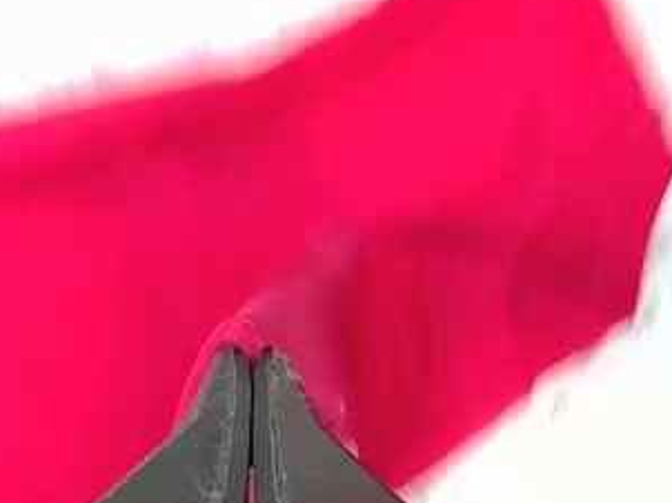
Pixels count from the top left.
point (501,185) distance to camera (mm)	415
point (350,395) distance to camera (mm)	390
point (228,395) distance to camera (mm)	120
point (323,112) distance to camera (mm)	437
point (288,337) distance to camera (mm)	392
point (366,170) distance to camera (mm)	425
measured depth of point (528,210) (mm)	410
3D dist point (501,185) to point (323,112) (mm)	95
